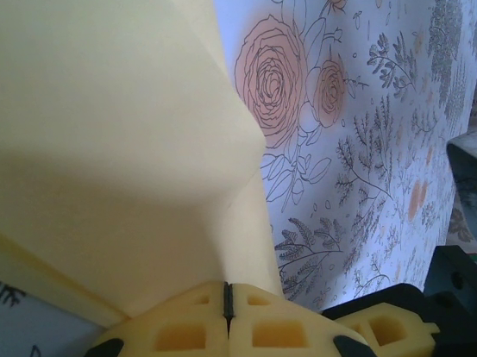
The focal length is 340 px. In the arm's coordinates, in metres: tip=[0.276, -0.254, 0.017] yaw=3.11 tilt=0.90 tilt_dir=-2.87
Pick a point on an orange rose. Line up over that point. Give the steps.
Orange rose: at (271, 64)
Spot straight below the gripper: (215, 294)
Error right in the picture ≈ 0.025 m
Error up in the picture ≈ 0.065 m
Picture right, in the arm's axes = (cos(yaw), sin(yaw)) = (cos(3.11), sin(3.11)) = (-1.000, 0.032)
Picture up, in the arm's axes = (-sin(yaw), cos(yaw)) = (-0.032, -1.000)
Move = error right * picture right + error up * picture up = 0.025 * (-1.000, 0.032) + 0.065 * (-0.032, -1.000) = (-0.027, -0.064) m
Goal = tip + move = (0.276, -0.254) + (-0.027, -0.064) = (0.249, -0.318) m
Distance to move = sqrt((-0.027)^2 + (-0.064)^2) = 0.069 m
Lined up before the move (within 0.02 m)? 0.069 >= 0.02, so no
